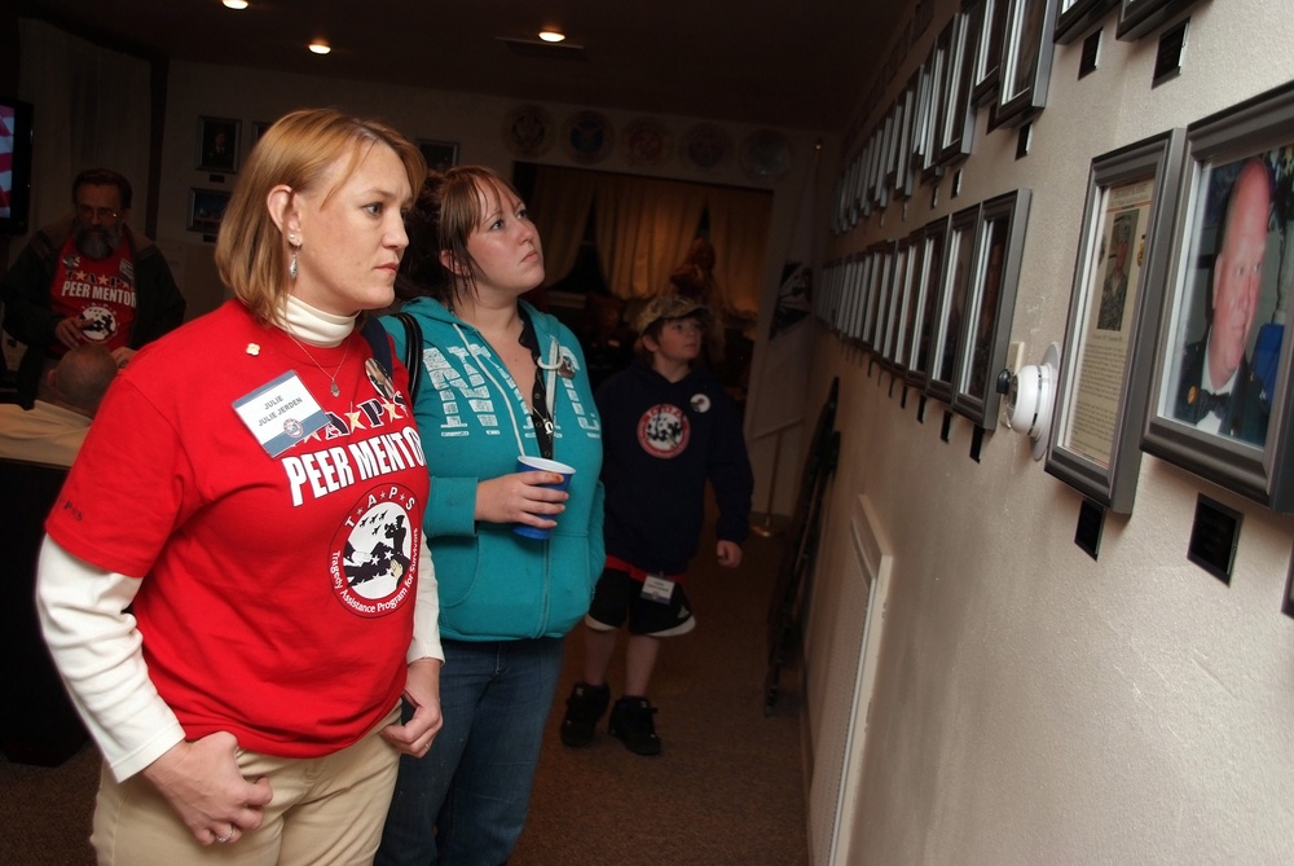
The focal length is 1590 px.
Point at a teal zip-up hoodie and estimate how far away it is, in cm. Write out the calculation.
Position in the image: (488, 448)
Endpoints: (472, 326), (529, 637)
Size in pixels = √((529 − 472)² + (637 − 326)²) = 316 px
Physical size ≈ 49.1 cm
Distance from the camera = focal length × physical size ÷ size in pixels = 1590 × 49.1 ÷ 316 = 247.1 cm
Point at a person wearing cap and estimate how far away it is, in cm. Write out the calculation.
Position in the image: (659, 513)
Endpoints: (620, 738), (694, 299)
Size in pixels = √((694 − 620)² + (738 − 299)²) = 445 px
Physical size ≈ 116.3 cm
Distance from the camera = focal length × physical size ÷ size in pixels = 1590 × 116.3 ÷ 445 = 415.5 cm
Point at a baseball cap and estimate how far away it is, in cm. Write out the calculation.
Position in the image: (667, 310)
Endpoints: (634, 316), (704, 304)
Size in pixels = √((704 − 634)² + (316 − 304)²) = 71 px
Physical size ≈ 18.4 cm
Distance from the camera = focal length × physical size ÷ size in pixels = 1590 × 18.4 ÷ 71 = 412.1 cm
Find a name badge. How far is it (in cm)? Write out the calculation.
Position in the image: (281, 413)
Endpoints: (240, 417), (322, 409)
Size in pixels = √((322 − 240)² + (417 − 409)²) = 82 px
Physical size ≈ 10.1 cm
Distance from the camera = focal length × physical size ÷ size in pixels = 1590 × 10.1 ÷ 82 = 195.8 cm
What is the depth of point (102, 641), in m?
1.857
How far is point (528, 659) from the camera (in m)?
2.577
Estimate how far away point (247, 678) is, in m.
1.955
